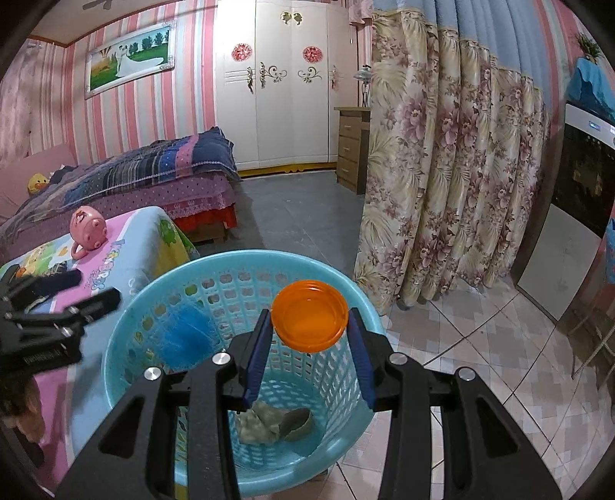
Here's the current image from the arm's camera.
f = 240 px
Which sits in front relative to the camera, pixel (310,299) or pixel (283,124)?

Pixel (310,299)

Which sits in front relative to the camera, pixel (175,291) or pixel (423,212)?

Pixel (175,291)

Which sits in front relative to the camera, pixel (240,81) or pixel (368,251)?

Pixel (368,251)

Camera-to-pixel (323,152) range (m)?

2.546 metres

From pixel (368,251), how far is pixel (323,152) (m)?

2.187 metres

